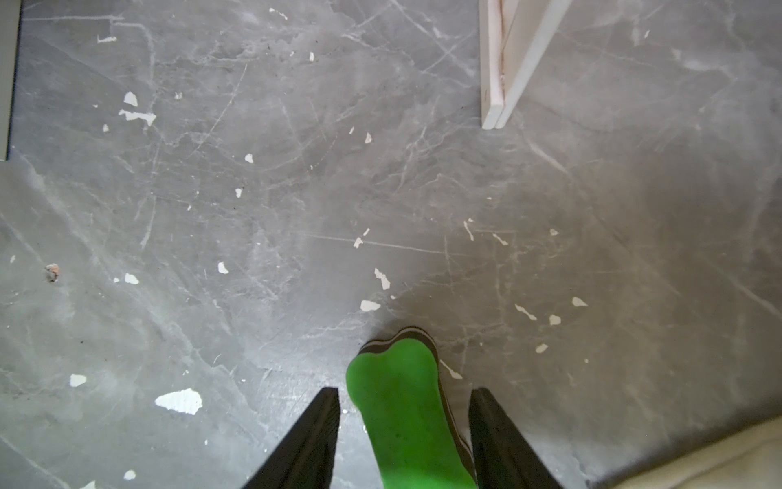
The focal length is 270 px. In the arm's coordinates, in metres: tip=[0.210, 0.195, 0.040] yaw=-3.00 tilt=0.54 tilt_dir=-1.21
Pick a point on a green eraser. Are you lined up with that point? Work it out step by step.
Green eraser: at (406, 422)
Spot straight below the gripper: (405, 383)
Offset right in the picture ~ 0.001 m
Offset up in the picture ~ -0.014 m
Picture right, in the arm's axes = (cos(yaw), sin(yaw)) = (cos(-3.00), sin(-3.00)) = (-0.990, -0.141)
Picture up, in the arm's axes = (-sin(yaw), cos(yaw)) = (0.141, -0.990)
Move = offset right * picture right + offset up * picture up = 0.001 * (-0.990, -0.141) + (-0.014) * (0.141, -0.990) = (-0.003, 0.014) m
Target = tip + move = (0.210, 0.195) + (-0.003, 0.014) = (0.207, 0.209) m
Length of the move = sqrt((-0.003)**2 + 0.014**2) = 0.014 m
Lined up (within 0.02 m)? 0.014 < 0.02, so yes
